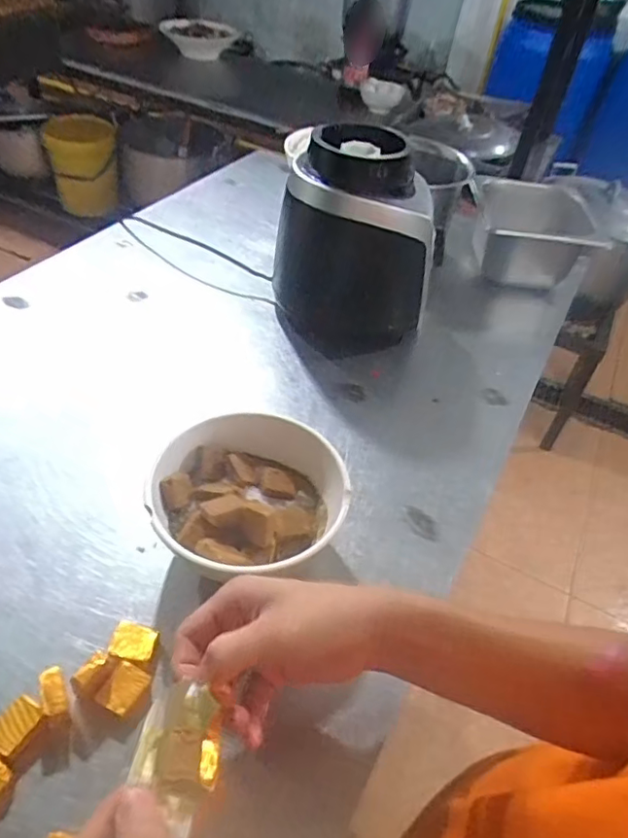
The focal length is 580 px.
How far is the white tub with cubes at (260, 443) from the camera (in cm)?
47.1
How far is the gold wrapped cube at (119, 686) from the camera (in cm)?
38.6
